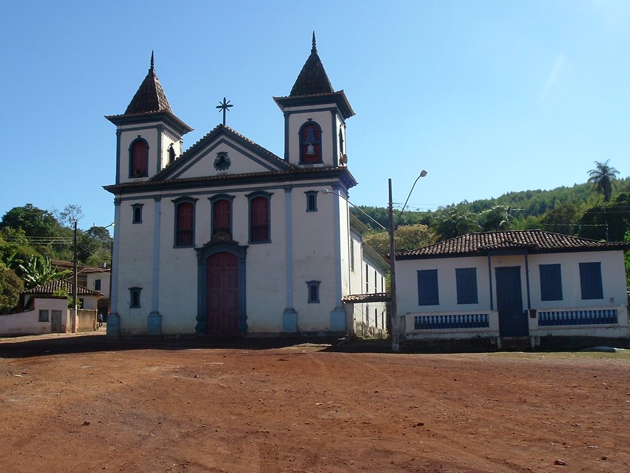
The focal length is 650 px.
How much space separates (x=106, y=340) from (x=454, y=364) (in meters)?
19.7

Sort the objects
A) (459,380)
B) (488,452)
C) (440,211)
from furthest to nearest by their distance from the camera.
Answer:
(440,211), (459,380), (488,452)

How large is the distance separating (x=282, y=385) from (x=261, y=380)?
3.24 ft

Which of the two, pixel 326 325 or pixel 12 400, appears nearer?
pixel 12 400

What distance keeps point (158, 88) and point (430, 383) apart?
27308 mm

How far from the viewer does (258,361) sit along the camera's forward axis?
59.9 ft

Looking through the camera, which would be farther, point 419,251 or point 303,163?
point 303,163

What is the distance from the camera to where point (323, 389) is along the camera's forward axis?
12570mm

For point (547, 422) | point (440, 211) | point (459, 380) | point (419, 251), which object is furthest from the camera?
point (440, 211)

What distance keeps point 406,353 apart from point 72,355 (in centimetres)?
1084

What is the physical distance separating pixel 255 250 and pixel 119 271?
7.31 metres

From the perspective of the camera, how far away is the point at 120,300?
3247cm

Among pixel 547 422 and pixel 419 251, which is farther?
pixel 419 251

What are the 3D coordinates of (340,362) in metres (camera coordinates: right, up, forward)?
(0.71, -3.48, 17.86)

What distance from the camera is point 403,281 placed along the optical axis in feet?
85.9

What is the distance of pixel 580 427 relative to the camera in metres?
8.71

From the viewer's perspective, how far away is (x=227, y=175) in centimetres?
3180

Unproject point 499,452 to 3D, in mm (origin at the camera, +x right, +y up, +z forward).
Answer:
(2167, -2528, 7574)

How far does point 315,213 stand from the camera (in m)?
30.5

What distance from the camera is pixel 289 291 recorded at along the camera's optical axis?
30.2 m

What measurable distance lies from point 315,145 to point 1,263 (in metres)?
24.4

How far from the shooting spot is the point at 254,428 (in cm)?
913

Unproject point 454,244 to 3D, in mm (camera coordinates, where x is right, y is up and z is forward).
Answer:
(5825, -346, 26891)
